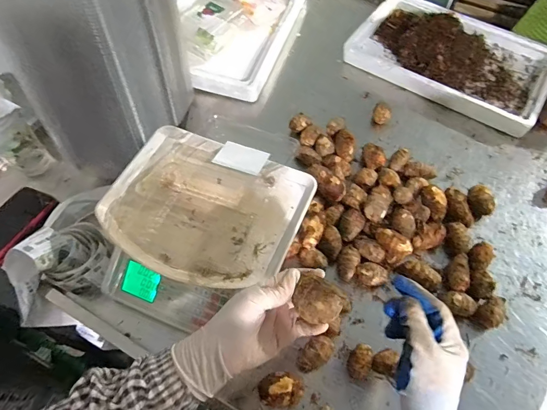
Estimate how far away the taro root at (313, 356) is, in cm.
54.9
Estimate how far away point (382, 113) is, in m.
0.788
